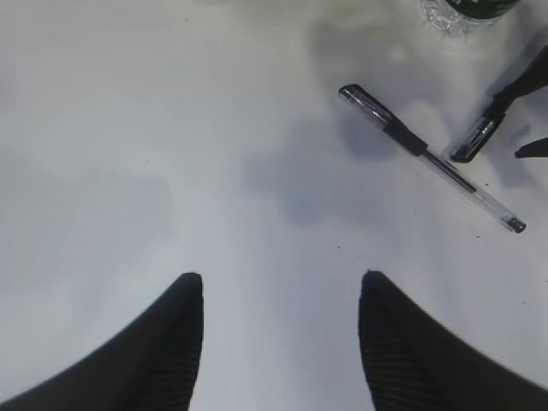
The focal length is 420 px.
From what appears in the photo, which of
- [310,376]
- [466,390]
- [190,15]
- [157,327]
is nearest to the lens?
[466,390]

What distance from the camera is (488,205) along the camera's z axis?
0.284m

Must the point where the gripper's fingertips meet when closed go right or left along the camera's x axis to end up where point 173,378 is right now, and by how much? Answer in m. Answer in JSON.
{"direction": "left", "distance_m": 0.024}

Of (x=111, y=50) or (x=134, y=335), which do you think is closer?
(x=134, y=335)

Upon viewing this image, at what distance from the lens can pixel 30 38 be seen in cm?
26.9

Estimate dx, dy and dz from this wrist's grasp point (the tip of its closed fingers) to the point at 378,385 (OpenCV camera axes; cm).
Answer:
(2.3, 1.5, -1.8)

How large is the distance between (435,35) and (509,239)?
14.8cm

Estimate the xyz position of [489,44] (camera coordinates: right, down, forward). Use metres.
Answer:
(0.152, -0.103, 0.300)

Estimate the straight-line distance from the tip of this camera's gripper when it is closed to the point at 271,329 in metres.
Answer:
0.150

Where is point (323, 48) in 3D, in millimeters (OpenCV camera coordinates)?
(33, -97, 288)

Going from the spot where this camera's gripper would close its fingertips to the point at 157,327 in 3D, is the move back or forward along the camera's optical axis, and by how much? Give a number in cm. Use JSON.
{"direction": "back", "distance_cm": 3.3}

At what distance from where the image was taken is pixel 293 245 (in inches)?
10.57

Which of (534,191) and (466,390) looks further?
(534,191)

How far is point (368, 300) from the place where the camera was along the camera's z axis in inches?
4.26

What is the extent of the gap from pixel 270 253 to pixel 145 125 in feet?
0.374

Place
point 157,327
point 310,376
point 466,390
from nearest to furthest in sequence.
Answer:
point 466,390 → point 157,327 → point 310,376

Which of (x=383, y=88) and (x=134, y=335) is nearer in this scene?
(x=134, y=335)

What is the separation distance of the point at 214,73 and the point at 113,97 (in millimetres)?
66

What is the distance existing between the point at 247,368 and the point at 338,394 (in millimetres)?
58

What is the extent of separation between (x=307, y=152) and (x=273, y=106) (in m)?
0.038

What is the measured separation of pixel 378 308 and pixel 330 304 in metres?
0.172

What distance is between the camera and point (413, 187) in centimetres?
28.1

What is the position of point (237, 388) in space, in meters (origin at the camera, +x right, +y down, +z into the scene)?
(-0.022, 0.118, 0.254)

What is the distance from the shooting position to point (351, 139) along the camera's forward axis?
0.923 ft

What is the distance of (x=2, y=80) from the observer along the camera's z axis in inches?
10.40

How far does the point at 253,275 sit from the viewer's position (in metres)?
0.264

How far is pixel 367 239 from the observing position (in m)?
0.274
